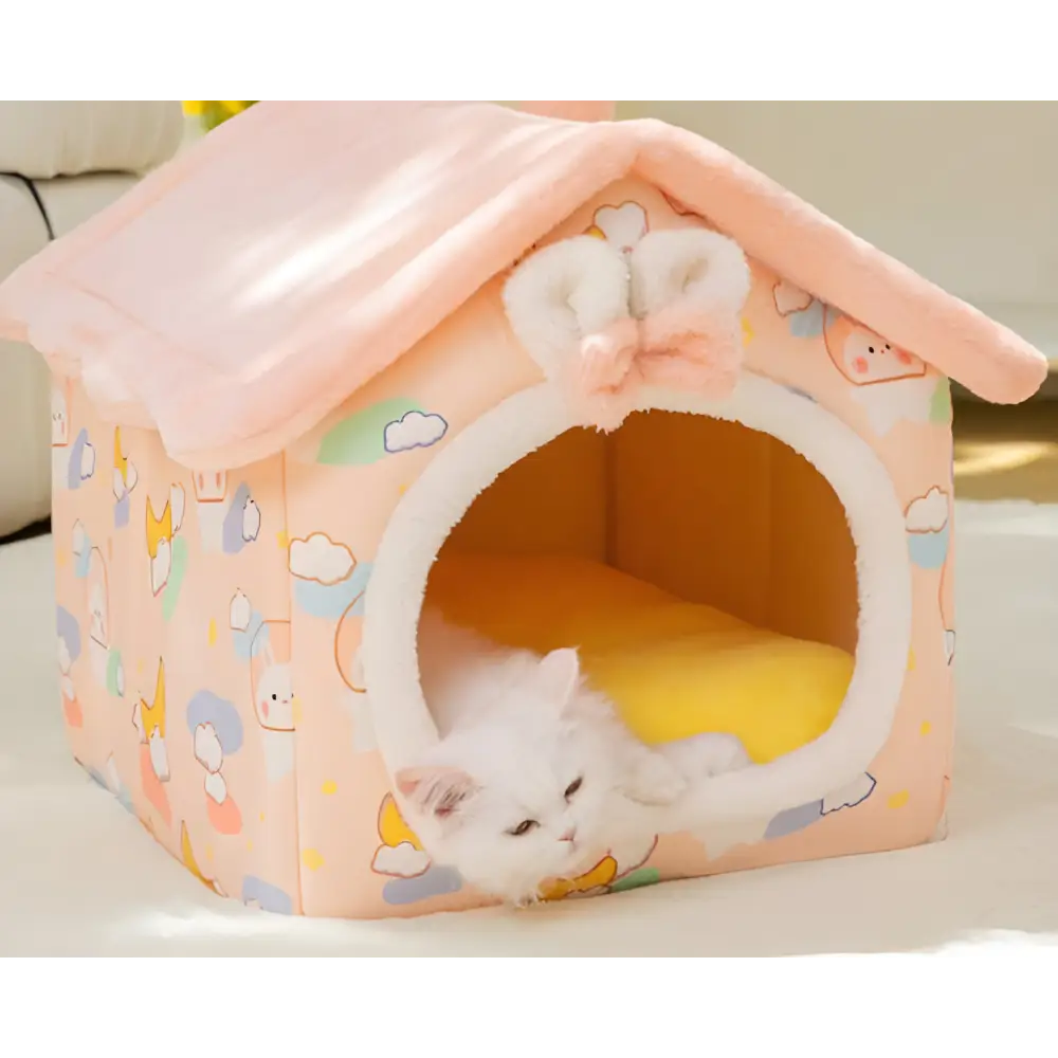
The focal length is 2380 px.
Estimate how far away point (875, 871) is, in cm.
143.4
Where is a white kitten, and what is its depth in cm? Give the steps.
Pixel: (529, 767)
Edge pixels: (421, 678), (627, 837)
Size in the image = √((627 − 421)² + (837 − 678)²) = 260 px
Physical size ≈ 14.6 cm
Depth = focal length × physical size ÷ size in the image = 2380 × 14.6 ÷ 260 = 133.6 cm
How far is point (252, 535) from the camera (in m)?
1.35
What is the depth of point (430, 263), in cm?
131.3
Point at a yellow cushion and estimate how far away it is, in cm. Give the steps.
Pixel: (653, 649)
Edge pixels: (434, 569), (834, 715)
Size in the image = √((834 − 434)² + (715 − 569)²) = 426 px
Physical size ≈ 27.6 cm
Depth = focal length × physical size ÷ size in the image = 2380 × 27.6 ÷ 426 = 154.2 cm
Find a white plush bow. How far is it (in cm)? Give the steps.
Pixel: (633, 317)
Edge pixels: (512, 328), (743, 307)
Size in the image = √((743 − 512)² + (328 − 307)²) = 232 px
Physical size ≈ 13.1 cm
Depth = focal length × physical size ÷ size in the image = 2380 × 13.1 ÷ 232 = 134.4 cm
